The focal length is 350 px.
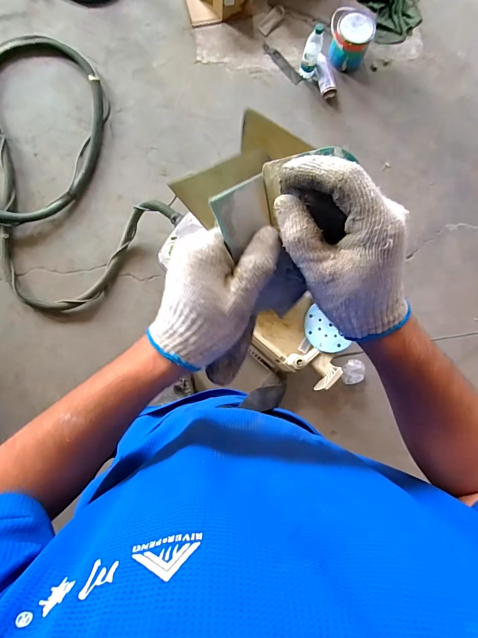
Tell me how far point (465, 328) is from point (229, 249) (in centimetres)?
151.4

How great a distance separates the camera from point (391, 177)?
5.087 feet

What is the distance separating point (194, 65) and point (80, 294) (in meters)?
1.08

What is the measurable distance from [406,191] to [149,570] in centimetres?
171.8

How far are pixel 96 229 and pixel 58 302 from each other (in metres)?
0.32

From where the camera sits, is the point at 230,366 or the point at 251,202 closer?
the point at 251,202

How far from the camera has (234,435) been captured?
0.33m

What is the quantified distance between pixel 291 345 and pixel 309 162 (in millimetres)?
758

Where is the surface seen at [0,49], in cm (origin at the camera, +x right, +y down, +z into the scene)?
(-100.2, -113.1, 148.4)

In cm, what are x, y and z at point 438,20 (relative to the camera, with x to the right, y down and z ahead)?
(92.8, -138.7, 164.4)

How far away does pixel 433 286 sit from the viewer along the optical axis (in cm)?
143.5

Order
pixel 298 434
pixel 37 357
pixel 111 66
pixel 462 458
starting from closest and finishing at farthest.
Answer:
1. pixel 462 458
2. pixel 298 434
3. pixel 37 357
4. pixel 111 66

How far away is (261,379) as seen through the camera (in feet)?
4.38

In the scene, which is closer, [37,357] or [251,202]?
[251,202]

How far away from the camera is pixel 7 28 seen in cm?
155.2

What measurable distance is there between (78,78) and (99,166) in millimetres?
385

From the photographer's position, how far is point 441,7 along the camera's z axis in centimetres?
166.3

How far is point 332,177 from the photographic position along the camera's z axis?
21.8cm

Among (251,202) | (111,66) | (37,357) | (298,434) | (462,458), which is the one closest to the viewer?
(251,202)

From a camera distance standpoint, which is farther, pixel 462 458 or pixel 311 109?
pixel 311 109

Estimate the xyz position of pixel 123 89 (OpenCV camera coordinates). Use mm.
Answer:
(-484, -964, 1483)

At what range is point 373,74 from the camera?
1.58 metres

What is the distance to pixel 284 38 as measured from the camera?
5.136ft
